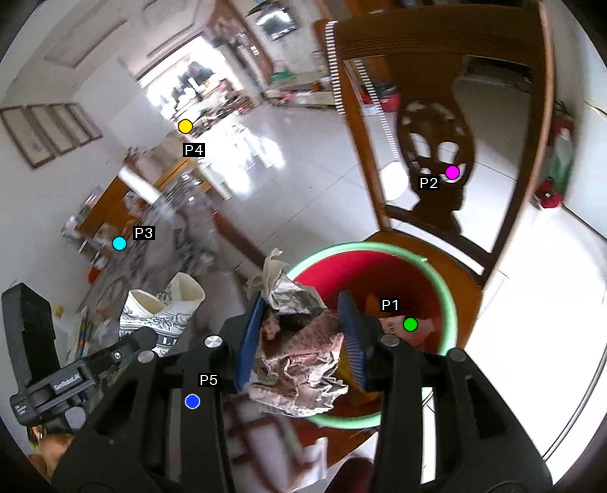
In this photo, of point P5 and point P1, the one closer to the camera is point P5.
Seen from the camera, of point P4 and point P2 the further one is point P4.
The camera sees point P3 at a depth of 747 millimetres.
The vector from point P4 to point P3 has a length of 4561 millimetres.
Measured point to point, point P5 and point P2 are 439 millimetres apart.
